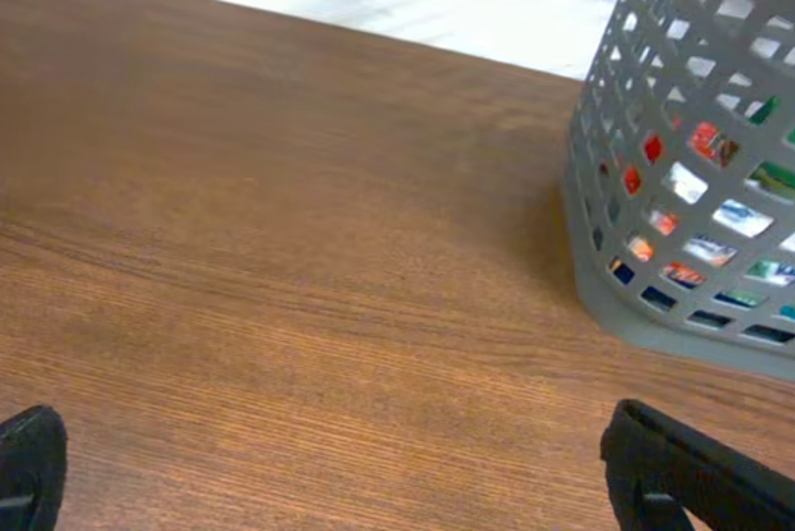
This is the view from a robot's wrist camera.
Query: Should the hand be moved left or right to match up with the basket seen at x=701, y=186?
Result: right
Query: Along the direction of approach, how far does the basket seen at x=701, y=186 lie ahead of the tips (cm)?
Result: 15.9
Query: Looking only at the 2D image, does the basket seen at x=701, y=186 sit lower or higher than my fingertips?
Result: higher
